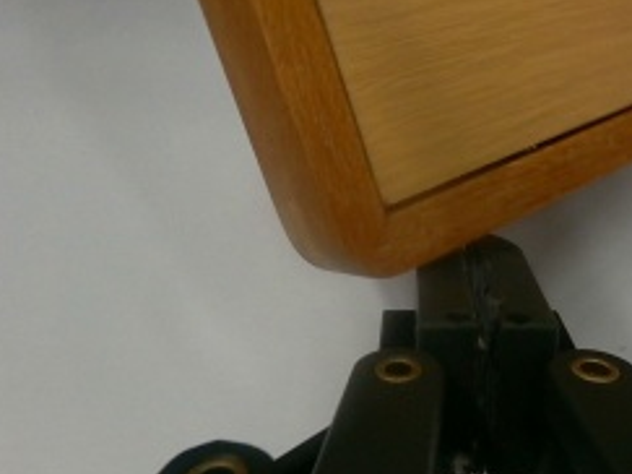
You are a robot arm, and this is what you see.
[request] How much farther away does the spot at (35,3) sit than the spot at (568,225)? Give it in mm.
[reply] approximately 71mm
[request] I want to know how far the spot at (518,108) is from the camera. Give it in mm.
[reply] approximately 99mm
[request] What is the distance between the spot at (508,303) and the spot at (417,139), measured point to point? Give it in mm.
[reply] approximately 31mm
